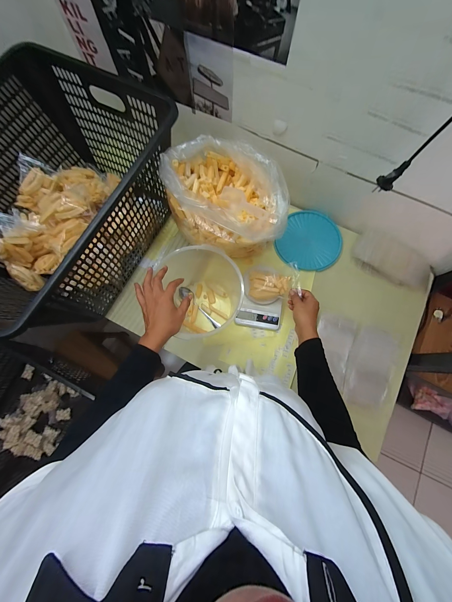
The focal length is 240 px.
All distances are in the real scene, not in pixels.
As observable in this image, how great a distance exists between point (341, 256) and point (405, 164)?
34.5 cm

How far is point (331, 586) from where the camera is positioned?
14.5 centimetres

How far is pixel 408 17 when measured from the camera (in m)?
0.345

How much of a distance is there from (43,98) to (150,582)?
92.3cm

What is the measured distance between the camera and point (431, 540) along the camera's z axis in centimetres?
19.8

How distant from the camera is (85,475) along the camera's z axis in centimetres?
21.0

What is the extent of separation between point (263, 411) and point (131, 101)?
2.255ft

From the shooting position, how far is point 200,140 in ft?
1.724

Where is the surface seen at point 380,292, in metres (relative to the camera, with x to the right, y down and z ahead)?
(0.463, -0.026, 0.709)

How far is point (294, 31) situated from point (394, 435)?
1.640 m

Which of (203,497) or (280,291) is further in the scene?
(280,291)

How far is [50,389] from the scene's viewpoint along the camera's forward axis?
862 millimetres

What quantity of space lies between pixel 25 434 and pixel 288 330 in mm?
973

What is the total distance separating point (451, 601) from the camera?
16.1 cm

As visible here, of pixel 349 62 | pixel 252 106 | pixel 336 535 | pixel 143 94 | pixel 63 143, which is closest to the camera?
pixel 336 535

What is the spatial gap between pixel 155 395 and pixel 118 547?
14.0 centimetres

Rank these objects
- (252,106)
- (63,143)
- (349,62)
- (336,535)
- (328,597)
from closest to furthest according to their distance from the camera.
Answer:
(328,597) → (336,535) → (349,62) → (252,106) → (63,143)

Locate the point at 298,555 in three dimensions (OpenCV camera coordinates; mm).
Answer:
(47, 167, 155)

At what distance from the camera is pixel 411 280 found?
690mm

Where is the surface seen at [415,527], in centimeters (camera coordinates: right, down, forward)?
(16.5, 19.6, 20.4)

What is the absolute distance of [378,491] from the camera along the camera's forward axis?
0.230 m

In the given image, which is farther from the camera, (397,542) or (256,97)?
(256,97)
